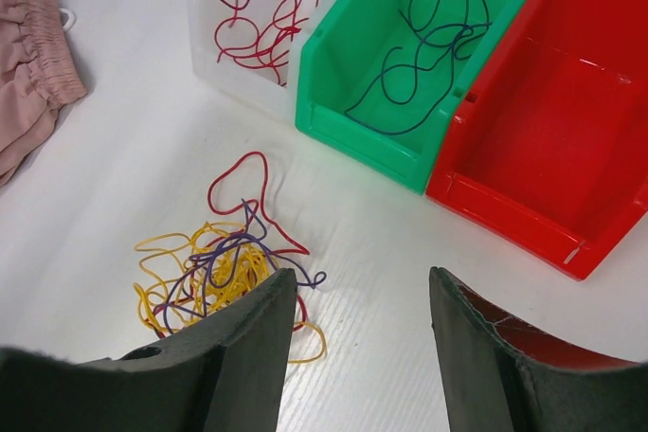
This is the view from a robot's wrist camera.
How far is the green plastic bin at 362,28 from where the picture was taken?
[1] 323 mm
[2] 686 mm
1
